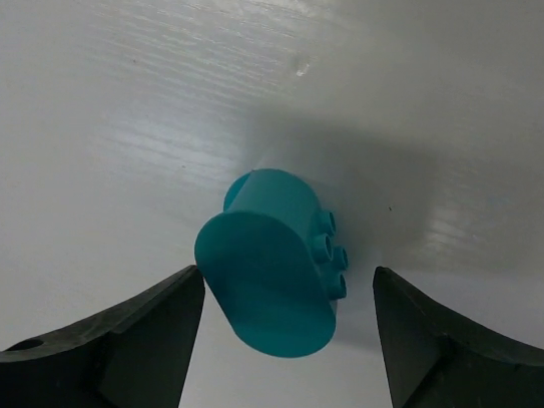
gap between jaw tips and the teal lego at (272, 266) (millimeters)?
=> 28 mm.
